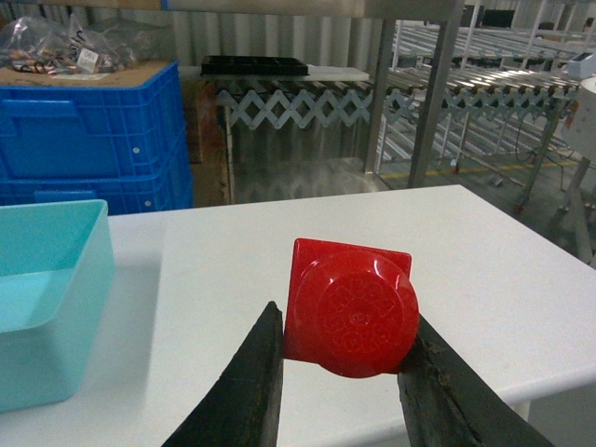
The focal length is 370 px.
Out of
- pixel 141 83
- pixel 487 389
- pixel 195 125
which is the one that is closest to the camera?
pixel 487 389

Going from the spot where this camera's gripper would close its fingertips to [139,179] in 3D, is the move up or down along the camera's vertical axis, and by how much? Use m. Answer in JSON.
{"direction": "up", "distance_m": 0.122}

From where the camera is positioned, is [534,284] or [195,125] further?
[195,125]

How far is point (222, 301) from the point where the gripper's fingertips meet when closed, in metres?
0.399

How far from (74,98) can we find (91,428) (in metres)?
0.512

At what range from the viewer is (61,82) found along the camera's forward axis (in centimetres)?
70.9

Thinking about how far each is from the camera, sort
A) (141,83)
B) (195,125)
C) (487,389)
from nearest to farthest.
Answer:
(487,389) → (141,83) → (195,125)

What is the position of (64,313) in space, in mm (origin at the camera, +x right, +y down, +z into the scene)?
(-205, 69, 325)

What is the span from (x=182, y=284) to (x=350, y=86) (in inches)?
58.90

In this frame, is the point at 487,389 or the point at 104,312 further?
the point at 104,312

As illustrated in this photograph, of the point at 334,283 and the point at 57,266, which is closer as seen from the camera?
the point at 334,283

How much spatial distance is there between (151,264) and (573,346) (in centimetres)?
55.7

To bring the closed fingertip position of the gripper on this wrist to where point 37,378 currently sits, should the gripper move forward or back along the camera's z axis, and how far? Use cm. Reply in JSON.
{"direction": "forward", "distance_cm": 22.0}

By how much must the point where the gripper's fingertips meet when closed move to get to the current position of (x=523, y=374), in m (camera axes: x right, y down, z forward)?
(0.234, 0.132, 0.305)

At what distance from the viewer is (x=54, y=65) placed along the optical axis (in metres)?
0.760

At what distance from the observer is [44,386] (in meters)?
0.330

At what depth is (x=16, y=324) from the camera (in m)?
0.427

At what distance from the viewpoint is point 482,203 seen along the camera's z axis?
0.772 metres

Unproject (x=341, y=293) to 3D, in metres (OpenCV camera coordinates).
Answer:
(0.008, 0.013, 0.078)

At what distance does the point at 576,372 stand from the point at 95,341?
53.4cm

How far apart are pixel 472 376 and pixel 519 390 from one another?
1.309 ft

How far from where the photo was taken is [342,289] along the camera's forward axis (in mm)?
78

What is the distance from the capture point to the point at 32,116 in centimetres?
60.4

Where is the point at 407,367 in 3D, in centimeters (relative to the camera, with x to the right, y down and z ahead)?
(2.3, 2.9, 8.1)

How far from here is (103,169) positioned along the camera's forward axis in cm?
67.2

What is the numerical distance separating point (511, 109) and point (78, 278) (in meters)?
2.211

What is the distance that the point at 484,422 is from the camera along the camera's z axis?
65 mm
